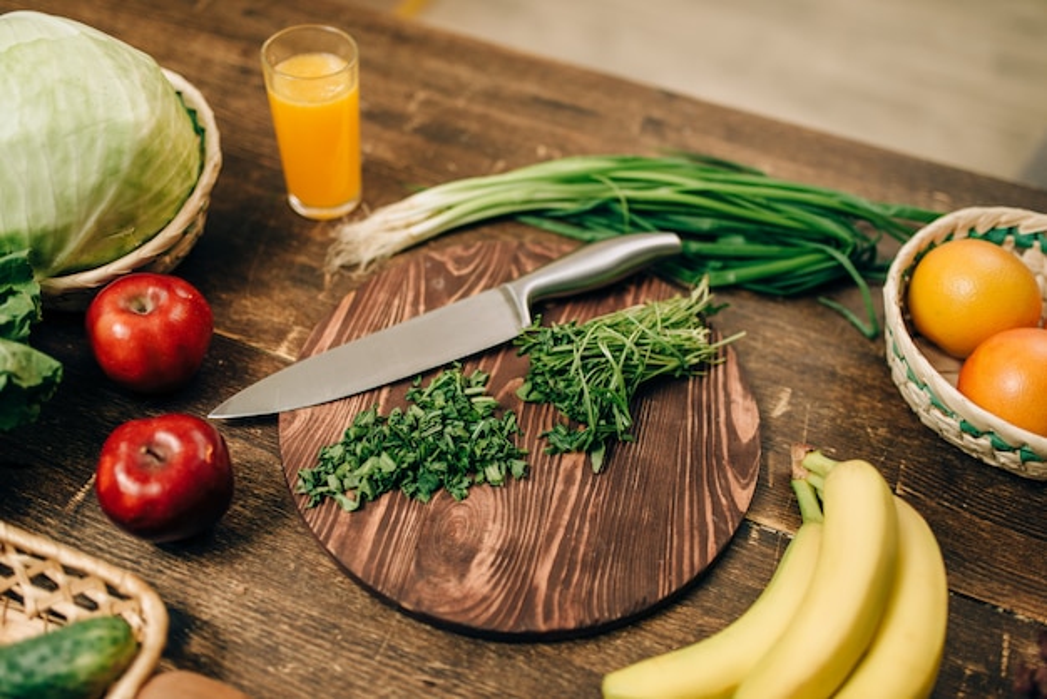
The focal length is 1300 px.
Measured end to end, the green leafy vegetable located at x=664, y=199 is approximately 41.2 centimeters.
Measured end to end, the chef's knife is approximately 31.5 centimeters.
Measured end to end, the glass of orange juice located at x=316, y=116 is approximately 13.2 centimeters.
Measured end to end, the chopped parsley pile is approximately 13.4 centimeters.
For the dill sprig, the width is 7.7 centimeters.
